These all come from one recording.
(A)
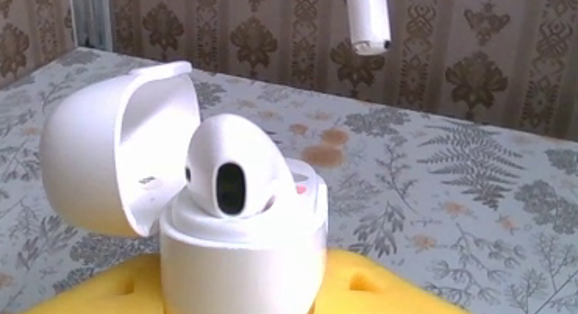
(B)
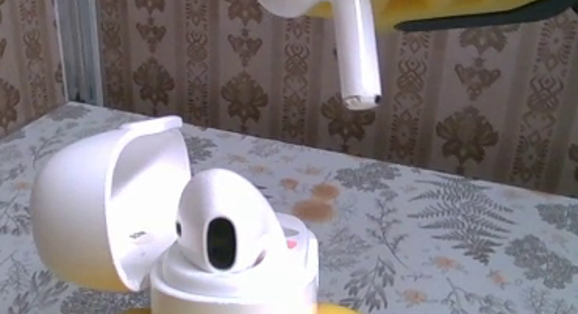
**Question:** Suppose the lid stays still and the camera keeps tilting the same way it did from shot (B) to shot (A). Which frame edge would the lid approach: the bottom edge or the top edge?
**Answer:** the top edge

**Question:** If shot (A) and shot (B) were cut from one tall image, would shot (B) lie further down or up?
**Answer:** up

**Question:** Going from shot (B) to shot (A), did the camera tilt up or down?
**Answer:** down

